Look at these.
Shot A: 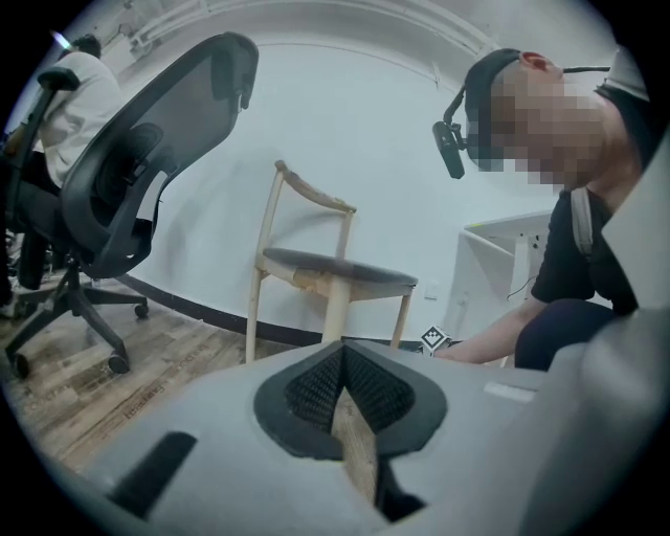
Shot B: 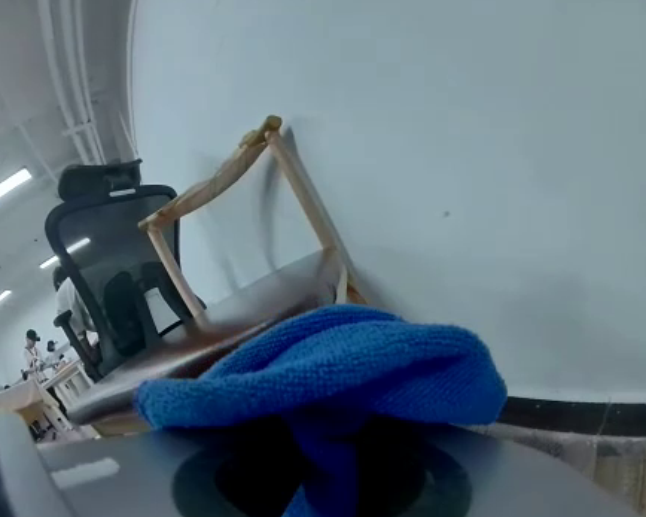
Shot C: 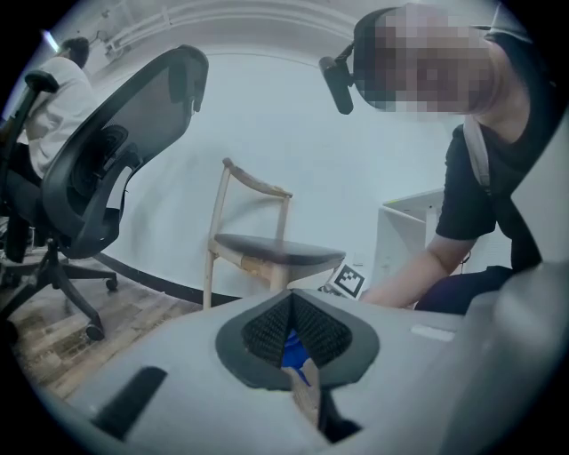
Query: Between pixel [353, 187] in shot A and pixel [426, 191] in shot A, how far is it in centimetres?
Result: 41.5 cm.
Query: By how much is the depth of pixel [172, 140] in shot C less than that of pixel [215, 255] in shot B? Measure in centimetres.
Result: 59.3 cm.
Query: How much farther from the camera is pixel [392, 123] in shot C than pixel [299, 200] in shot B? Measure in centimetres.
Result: 56.7 cm.
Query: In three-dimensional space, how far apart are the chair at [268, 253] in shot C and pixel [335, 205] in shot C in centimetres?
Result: 67.0 cm.
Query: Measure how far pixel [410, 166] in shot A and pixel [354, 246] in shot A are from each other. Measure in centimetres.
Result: 55.9 cm.
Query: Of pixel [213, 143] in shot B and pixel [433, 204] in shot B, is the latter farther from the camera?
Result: No.
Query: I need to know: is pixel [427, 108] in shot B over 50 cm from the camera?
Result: No.
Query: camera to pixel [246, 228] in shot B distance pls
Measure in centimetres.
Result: 70.3 cm.
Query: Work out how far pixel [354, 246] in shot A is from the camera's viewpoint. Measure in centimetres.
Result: 71.0 cm.
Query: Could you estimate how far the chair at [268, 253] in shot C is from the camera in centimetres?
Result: 21.6 cm.
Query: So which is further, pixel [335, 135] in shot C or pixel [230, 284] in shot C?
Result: Pixel [335, 135] in shot C.
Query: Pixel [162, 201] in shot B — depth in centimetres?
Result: 80.6 cm.
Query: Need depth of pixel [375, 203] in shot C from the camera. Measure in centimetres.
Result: 83.8 cm.
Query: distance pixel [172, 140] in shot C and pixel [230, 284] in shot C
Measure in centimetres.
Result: 83.4 cm.
